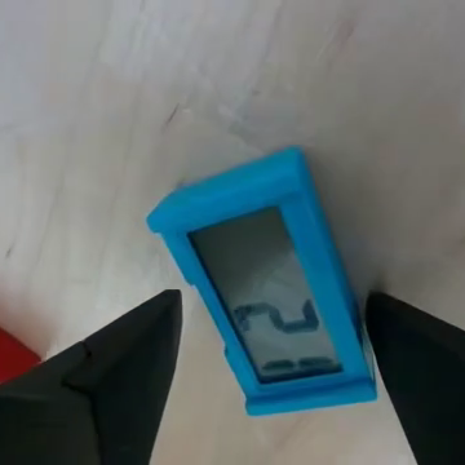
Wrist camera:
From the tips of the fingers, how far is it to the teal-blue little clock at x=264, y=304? about 0.015m
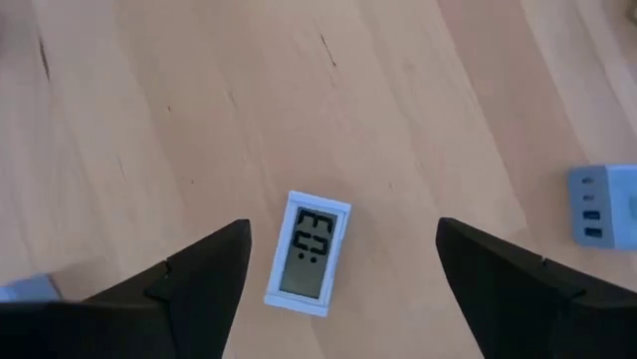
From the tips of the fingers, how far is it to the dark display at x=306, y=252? about 0.073m
